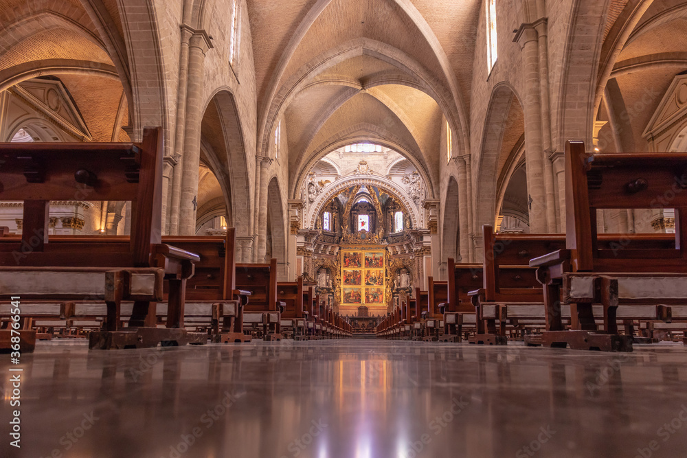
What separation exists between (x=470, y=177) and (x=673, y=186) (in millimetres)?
11897

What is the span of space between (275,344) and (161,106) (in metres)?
5.24

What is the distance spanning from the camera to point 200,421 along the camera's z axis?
0.80 m

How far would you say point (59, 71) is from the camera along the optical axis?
12500 millimetres

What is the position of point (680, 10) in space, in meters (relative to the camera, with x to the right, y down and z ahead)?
(6.78, -4.40, 10.70)

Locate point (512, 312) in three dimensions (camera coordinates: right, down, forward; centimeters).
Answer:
(163, 81, 513)

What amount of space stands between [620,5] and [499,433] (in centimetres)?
1021

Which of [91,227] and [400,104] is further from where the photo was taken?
[400,104]

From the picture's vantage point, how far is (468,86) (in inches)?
604

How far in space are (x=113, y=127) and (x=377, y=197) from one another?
57.4 feet

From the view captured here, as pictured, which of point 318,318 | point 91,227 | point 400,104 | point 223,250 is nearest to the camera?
point 223,250

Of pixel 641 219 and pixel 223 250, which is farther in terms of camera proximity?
pixel 641 219

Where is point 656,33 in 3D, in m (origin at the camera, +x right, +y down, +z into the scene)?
(7.14, -4.46, 12.12)

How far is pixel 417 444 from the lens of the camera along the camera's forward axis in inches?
26.8

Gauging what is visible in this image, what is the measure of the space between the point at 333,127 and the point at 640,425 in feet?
73.2

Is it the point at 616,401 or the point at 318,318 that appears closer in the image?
the point at 616,401

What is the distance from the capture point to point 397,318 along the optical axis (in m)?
17.3

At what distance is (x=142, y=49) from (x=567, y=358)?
25.8 ft

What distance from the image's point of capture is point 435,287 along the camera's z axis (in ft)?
31.4

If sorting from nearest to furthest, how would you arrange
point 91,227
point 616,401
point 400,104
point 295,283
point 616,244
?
point 616,401
point 616,244
point 295,283
point 91,227
point 400,104

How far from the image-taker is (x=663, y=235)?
4.97m

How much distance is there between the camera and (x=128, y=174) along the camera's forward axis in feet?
10.8

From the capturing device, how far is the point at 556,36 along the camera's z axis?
8836mm
